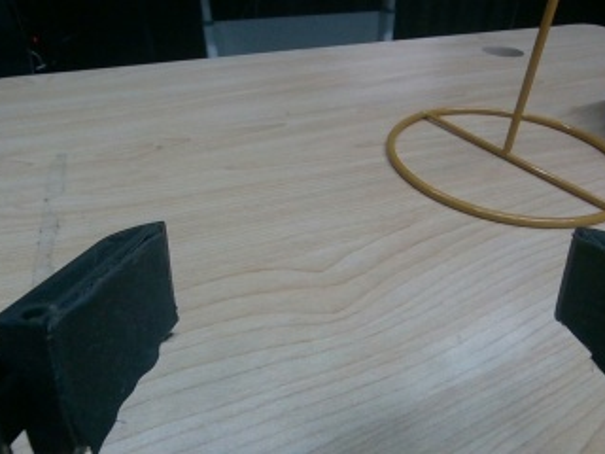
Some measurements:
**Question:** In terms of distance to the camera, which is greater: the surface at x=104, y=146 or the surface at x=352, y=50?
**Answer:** The surface at x=352, y=50.

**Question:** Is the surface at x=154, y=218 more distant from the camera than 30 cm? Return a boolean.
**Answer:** False

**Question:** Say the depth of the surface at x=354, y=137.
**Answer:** ~30.1 cm.

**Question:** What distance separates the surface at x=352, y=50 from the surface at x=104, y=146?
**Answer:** ~31.6 cm.

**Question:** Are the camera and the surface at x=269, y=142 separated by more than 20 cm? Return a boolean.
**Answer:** True

